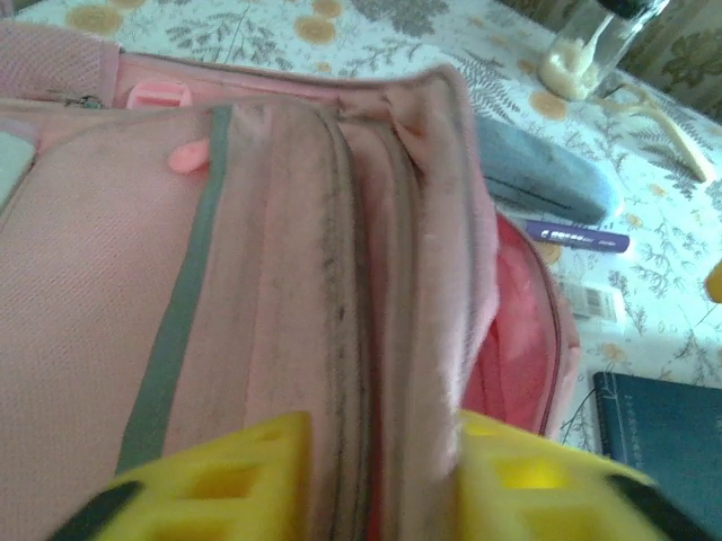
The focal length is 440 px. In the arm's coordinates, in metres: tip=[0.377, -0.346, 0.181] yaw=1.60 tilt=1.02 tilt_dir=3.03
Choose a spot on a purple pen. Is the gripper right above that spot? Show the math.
Purple pen: at (547, 231)
Going straight down, the gripper lands at: (307, 495)
Offset right in the picture: about 0.172 m
Offset up in the picture: about 0.181 m
Picture right, in the arm's axes = (cos(yaw), sin(yaw)) = (cos(1.60), sin(1.60)) = (-0.029, 1.000)
Picture up, in the arm's axes = (-sin(yaw), cos(yaw)) = (-1.000, -0.029)
Move = offset right * picture right + offset up * picture up = 0.172 * (-0.029, 1.000) + 0.181 * (-1.000, -0.029) = (-0.186, 0.167) m
New position = tip + move = (0.377, -0.346) + (-0.186, 0.167) = (0.191, -0.179) m
Distance to move = sqrt((-0.186)^2 + 0.167^2) = 0.250 m
Lined up (within 0.02 m)? 0.250 >= 0.02, so no
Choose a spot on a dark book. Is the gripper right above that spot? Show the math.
Dark book: at (660, 427)
Going straight down, the gripper lands at: (307, 495)
Offset right in the picture: about 0.221 m
Offset up in the picture: about 0.039 m
Picture right, in the arm's axes = (cos(yaw), sin(yaw)) = (cos(1.60), sin(1.60)) = (-0.029, 1.000)
Picture up, in the arm's axes = (-sin(yaw), cos(yaw)) = (-1.000, -0.029)
Move = offset right * picture right + offset up * picture up = 0.221 * (-0.029, 1.000) + 0.039 * (-1.000, -0.029) = (-0.045, 0.220) m
New position = tip + move = (0.377, -0.346) + (-0.045, 0.220) = (0.332, -0.126) m
Distance to move = sqrt((-0.045)^2 + 0.220^2) = 0.225 m
Lined up (within 0.02 m)? 0.225 >= 0.02, so no
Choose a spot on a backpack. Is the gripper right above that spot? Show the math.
Backpack: at (241, 247)
Going straight down, the gripper lands at: (307, 495)
Offset right in the picture: about -0.040 m
Offset up in the picture: about 0.087 m
Picture right, in the arm's axes = (cos(yaw), sin(yaw)) = (cos(1.60), sin(1.60)) = (-0.029, 1.000)
Picture up, in the arm's axes = (-sin(yaw), cos(yaw)) = (-1.000, -0.029)
Move = offset right * picture right + offset up * picture up = -0.040 * (-0.029, 1.000) + 0.087 * (-1.000, -0.029) = (-0.086, -0.043) m
New position = tip + move = (0.377, -0.346) + (-0.086, -0.043) = (0.291, -0.389) m
Distance to move = sqrt((-0.086)^2 + (-0.043)^2) = 0.096 m
Lined up (within 0.02 m)? 0.096 >= 0.02, so no
